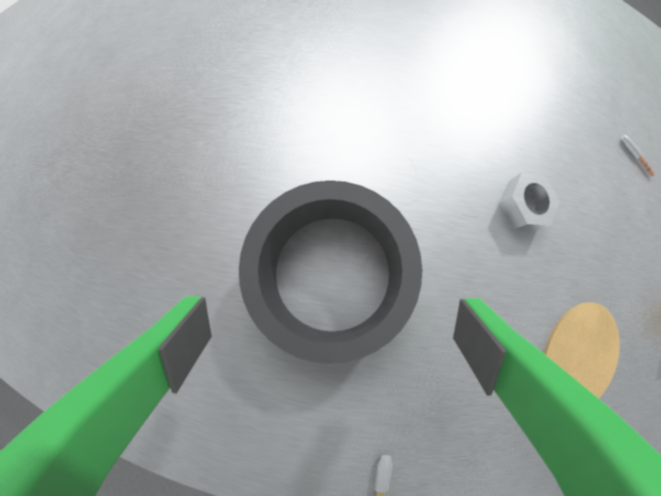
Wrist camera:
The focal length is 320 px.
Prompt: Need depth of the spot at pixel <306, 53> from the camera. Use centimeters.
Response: 23.5 centimeters

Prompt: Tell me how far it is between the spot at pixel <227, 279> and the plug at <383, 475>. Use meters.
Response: 0.179 meters

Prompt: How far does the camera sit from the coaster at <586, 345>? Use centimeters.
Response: 19.1 centimeters

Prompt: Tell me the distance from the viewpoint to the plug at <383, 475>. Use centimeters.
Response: 18.0 centimeters

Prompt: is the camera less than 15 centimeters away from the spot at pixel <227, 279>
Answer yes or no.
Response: no

